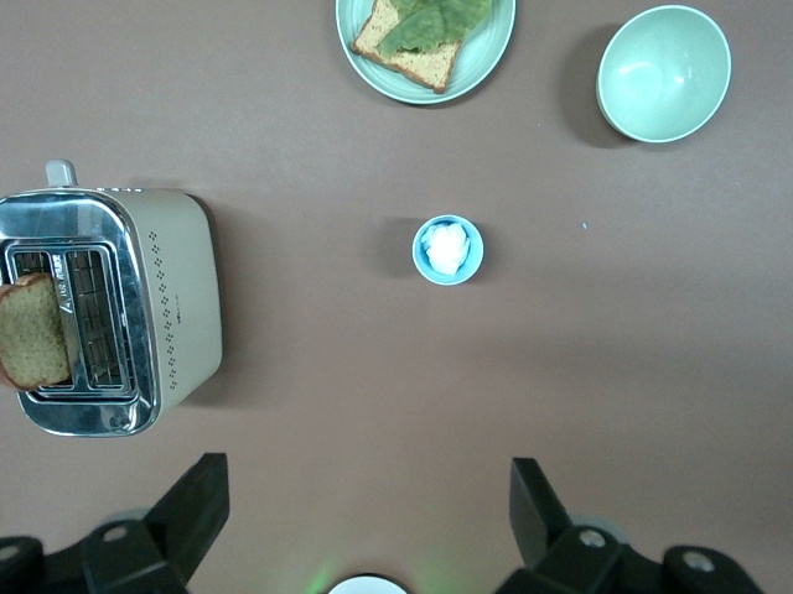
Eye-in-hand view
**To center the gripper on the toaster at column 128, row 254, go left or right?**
Left.

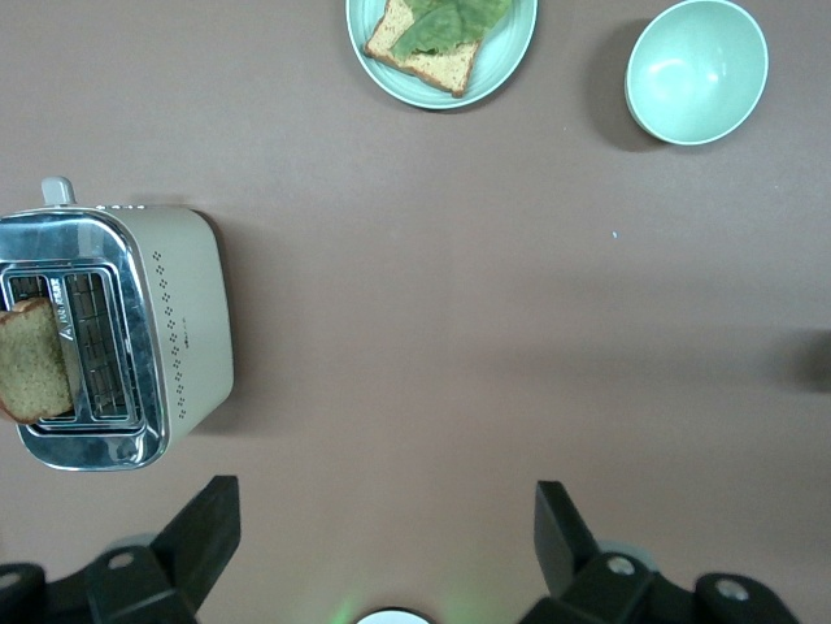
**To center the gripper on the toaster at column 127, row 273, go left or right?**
Left.

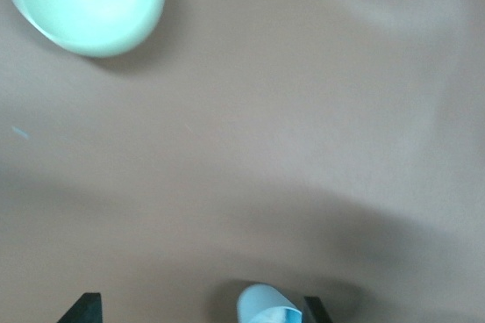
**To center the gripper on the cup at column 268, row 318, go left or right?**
Right.

